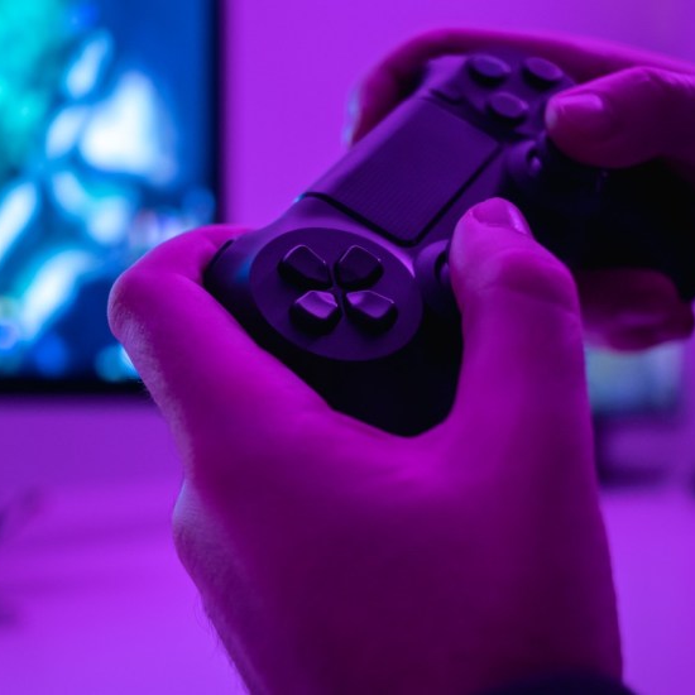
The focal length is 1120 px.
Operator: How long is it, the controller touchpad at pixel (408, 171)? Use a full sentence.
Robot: The object referred to as the controller touchpad at pixel (408, 171) is roughly 5.0 cm long.
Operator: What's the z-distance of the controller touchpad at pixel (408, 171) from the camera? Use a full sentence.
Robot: The camera's distance to the controller touchpad at pixel (408, 171) comes out to 34.7 cm.
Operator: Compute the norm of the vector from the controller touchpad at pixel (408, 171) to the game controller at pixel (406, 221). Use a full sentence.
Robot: Measured point to point, the controller touchpad at pixel (408, 171) and the game controller at pixel (406, 221) are 2.7 cm apart.
